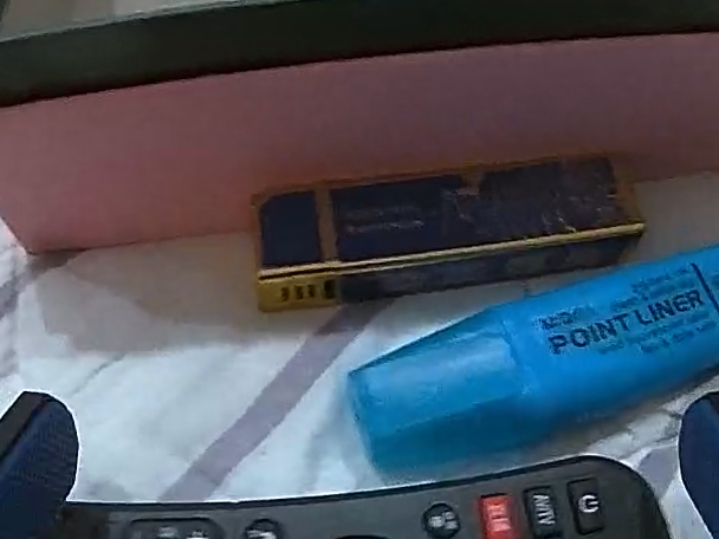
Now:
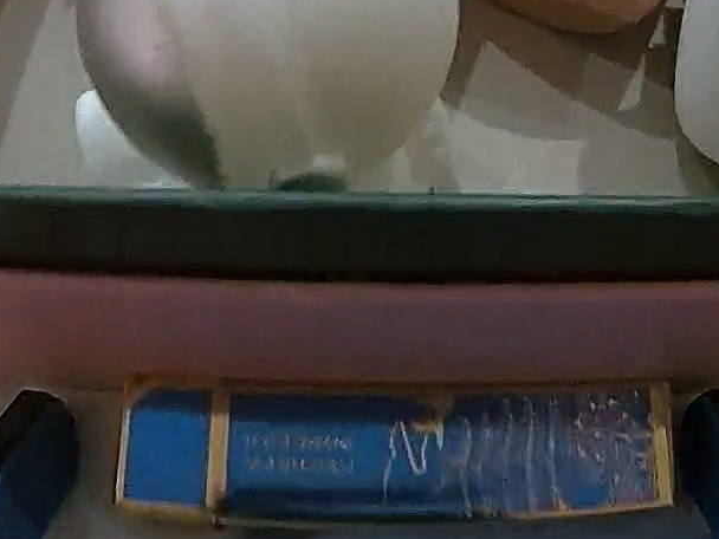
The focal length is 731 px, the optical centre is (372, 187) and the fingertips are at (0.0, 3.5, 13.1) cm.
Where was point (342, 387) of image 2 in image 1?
[403, 176]
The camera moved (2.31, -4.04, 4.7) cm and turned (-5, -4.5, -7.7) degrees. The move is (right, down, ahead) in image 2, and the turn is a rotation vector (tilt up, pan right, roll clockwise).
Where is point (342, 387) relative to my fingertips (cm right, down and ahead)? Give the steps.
Same point in image 1: (403, 176)
Lens distortion: small
Without the rotation = (403, 176) rotated by (5, 4.5, 7.7) degrees = (467, 120)
Shift in y = 120 - 387 = -267 px
Pixels from centre = 120 - 187 = -67 px
Depth = (focal length * move down - pixels from centre * move ahead) / shift = (731 * (-4.04) - (-67) * 4.7) / (-267) = (-2953.24 - (-314.9)) / (-267) = -2638.34 / (-267) = 9.9 cm
Right of the camera = (x - centre x) * depth / focal length = (342 - 372) * 9.9 / 731 = -0.4 cm
Down from the camera = (y - centre y) * depth / focal length = (387 - 187) * 9.9 / 731 = 2.7 cm
Offset = (right, down, depth) - fingertips = (-0.4, 2.7, 9.9) - (0.0, 3.5, 13.1) = (-0.4, -0.8, -3.2) cm
Would closing now pinch that exact spot? maybe
